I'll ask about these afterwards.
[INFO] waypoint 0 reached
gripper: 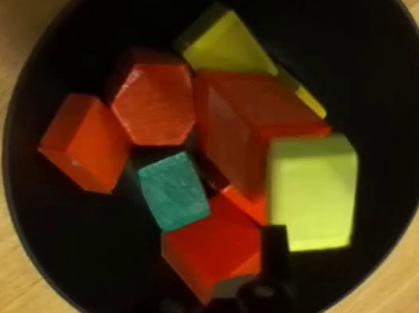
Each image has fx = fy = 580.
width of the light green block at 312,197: 3 centimetres
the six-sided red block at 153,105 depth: 24 centimetres
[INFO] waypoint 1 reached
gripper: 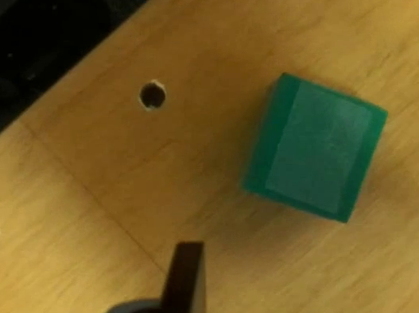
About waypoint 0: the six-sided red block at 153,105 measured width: 3 centimetres
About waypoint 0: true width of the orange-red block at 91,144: 3 centimetres
